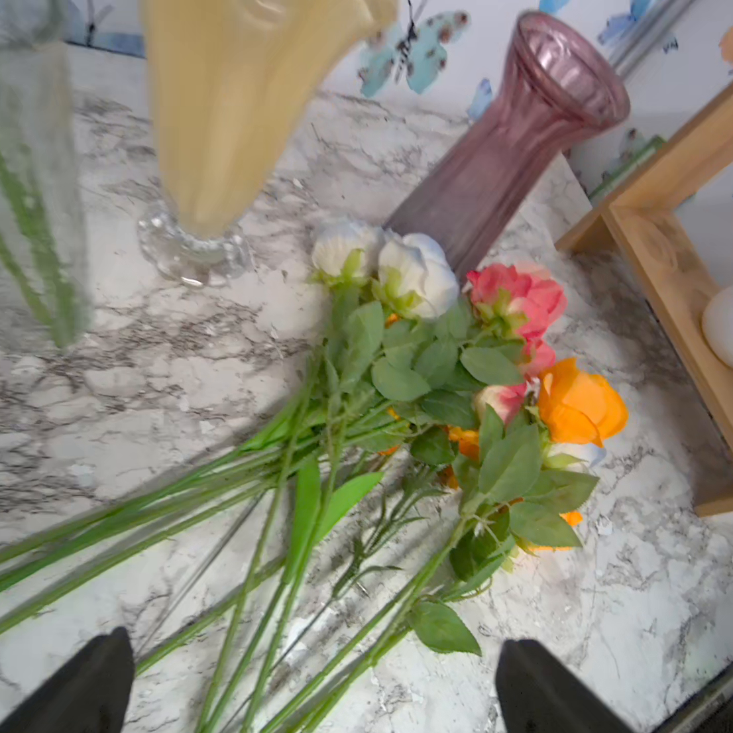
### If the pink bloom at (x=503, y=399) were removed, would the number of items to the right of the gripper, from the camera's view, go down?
yes

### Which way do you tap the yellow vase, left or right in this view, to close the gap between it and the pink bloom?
right

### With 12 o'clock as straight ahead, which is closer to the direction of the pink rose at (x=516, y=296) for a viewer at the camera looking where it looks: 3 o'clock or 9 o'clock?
3 o'clock

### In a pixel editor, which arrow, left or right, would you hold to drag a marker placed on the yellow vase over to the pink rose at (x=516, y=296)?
right

